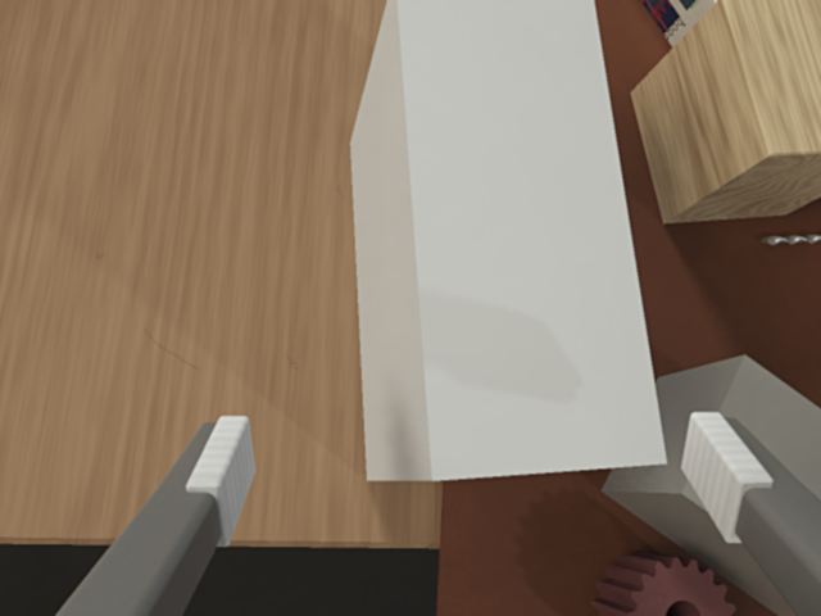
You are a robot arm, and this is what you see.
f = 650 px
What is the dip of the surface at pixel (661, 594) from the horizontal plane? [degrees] 0
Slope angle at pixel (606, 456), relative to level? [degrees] 0
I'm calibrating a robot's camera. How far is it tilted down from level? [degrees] 71
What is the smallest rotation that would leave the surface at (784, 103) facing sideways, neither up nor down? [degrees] 90
